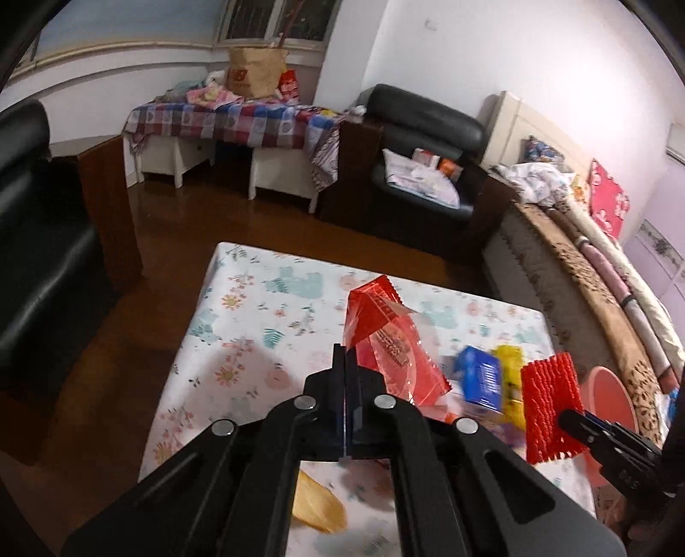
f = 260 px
The distance between the lens and pixel (190, 205) is 3.9 feet.
The distance between the lens and pixel (485, 133) is 4.7 feet.
The distance between the lens and the crinkled red plastic wrapper at (385, 338) is 0.4 feet.
The distance between the lens and pixel (297, 173) is 4.0 feet.
The distance between the lens and pixel (228, 346) is 0.7 feet.
